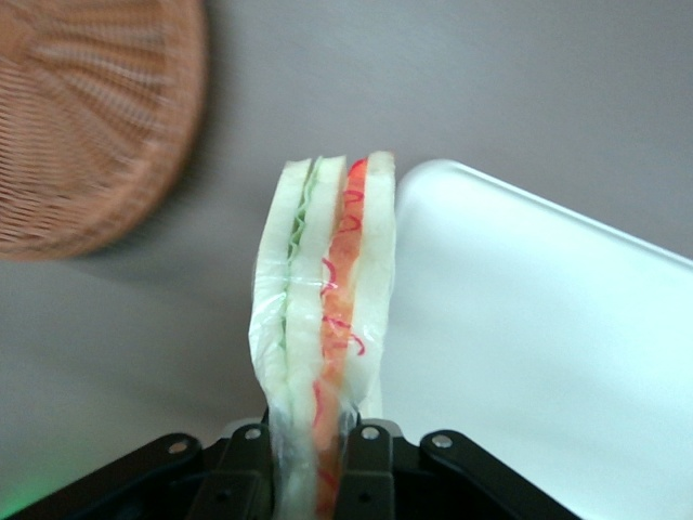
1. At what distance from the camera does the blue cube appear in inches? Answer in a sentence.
I'd need a view that shows the blue cube, and this one doesn't.
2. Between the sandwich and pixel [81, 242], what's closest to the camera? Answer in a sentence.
When the sandwich and pixel [81, 242] are compared by distance to the camera, the closer is the sandwich.
